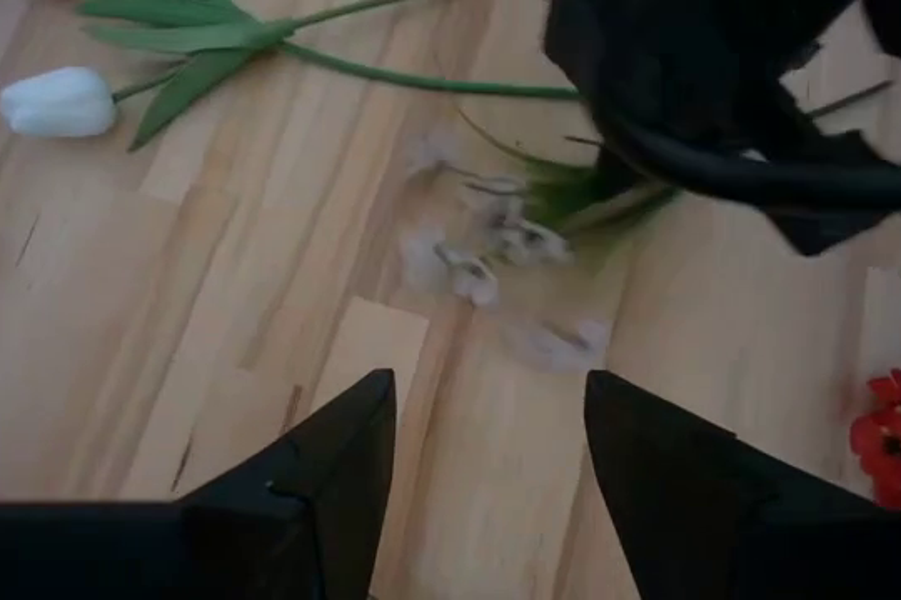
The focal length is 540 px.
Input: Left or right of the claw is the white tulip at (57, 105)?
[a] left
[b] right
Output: a
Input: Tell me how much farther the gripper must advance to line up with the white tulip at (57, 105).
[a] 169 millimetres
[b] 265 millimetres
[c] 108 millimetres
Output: a
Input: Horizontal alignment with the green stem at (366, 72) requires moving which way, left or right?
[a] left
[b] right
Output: a
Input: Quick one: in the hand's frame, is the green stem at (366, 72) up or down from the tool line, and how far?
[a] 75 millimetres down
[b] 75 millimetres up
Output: b
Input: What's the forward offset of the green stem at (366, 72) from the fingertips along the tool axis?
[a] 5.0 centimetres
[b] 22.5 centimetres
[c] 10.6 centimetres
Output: b
